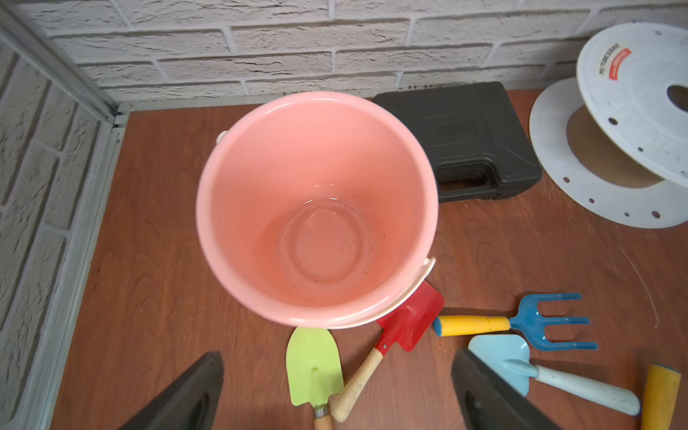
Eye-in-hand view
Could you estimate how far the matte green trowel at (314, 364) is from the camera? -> I'd say 0.339 m.
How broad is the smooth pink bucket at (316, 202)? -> It measures about 0.218 m.
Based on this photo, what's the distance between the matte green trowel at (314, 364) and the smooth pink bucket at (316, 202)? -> approx 0.229 m
